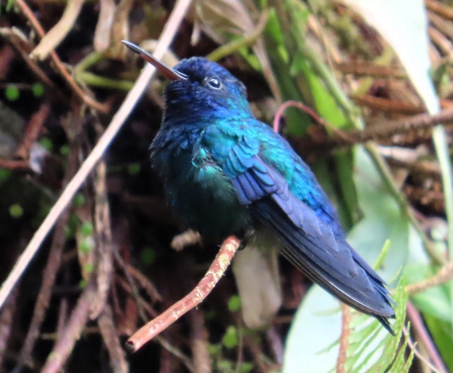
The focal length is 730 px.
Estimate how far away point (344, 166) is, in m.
0.23
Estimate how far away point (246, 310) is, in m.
0.21
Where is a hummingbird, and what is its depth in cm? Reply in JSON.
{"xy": [251, 184], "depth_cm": 18.1}
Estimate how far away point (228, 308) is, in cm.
21.7
